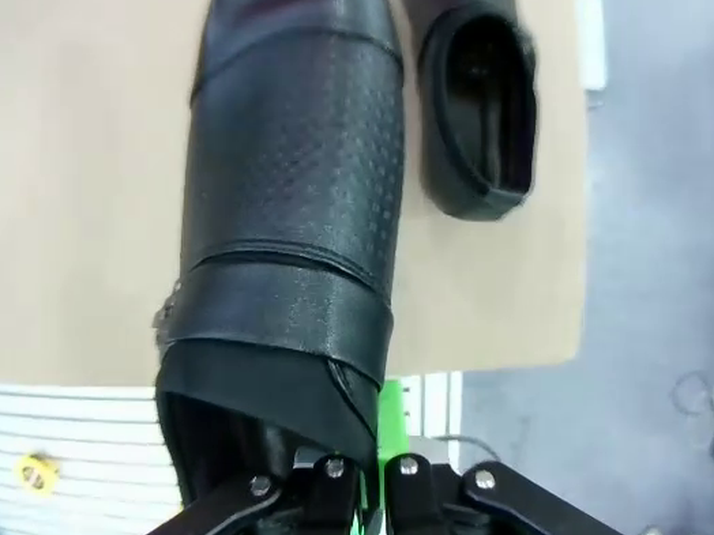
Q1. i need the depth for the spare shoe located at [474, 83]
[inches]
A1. 13.1 in

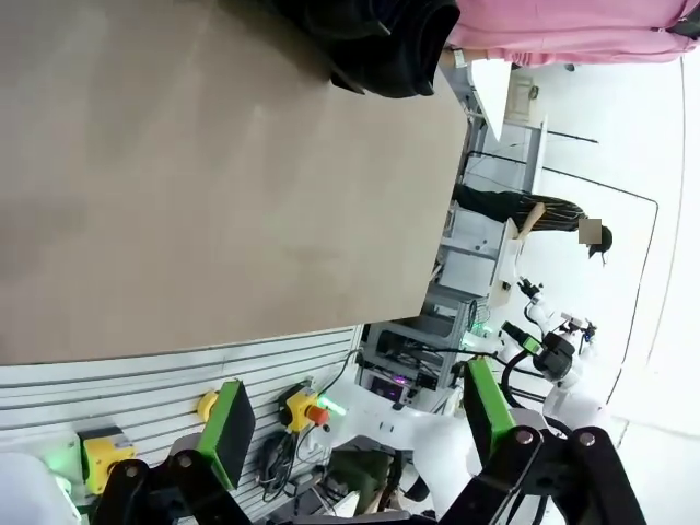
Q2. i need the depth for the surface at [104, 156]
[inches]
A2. 11.0 in

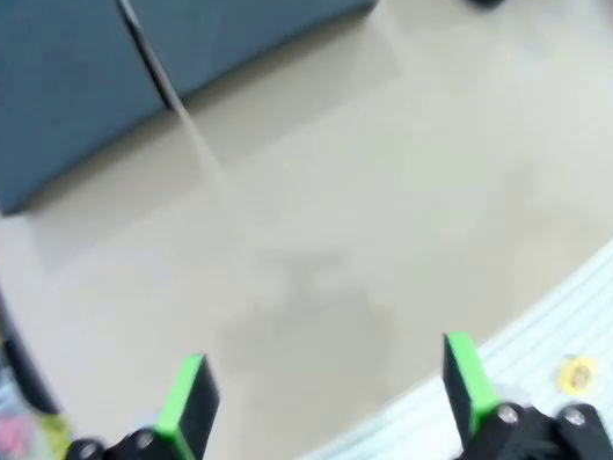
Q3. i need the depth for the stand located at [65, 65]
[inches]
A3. 13.4 in

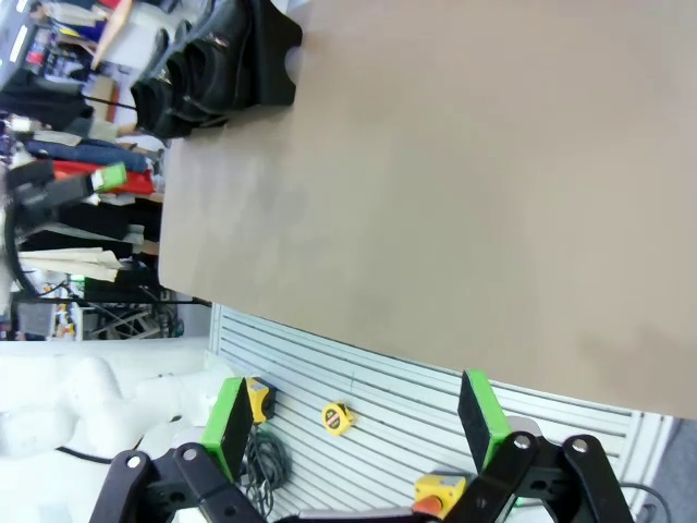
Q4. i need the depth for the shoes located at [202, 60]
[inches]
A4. 23.3 in

